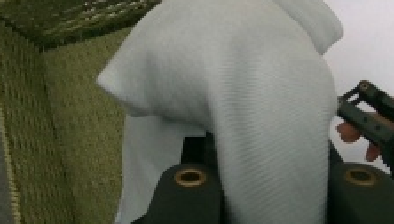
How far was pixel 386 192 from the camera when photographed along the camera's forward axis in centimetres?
7.0

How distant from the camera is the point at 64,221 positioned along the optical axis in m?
0.42

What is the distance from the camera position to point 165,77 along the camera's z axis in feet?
0.31

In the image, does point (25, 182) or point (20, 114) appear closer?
point (25, 182)

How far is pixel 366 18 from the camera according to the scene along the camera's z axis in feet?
1.48

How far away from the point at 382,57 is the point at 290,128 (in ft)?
1.39

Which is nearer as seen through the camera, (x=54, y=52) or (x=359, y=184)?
(x=359, y=184)

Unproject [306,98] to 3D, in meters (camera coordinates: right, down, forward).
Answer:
(0.022, -0.003, 0.076)

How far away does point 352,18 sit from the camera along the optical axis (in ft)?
1.49

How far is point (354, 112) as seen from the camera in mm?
272

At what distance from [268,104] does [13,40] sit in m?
0.41

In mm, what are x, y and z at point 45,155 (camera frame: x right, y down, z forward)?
(-160, 46, 416)

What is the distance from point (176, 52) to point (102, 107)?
15.27 inches

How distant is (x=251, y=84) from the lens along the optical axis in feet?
0.25

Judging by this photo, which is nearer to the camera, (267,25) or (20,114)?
(267,25)

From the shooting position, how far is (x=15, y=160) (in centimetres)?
35.4
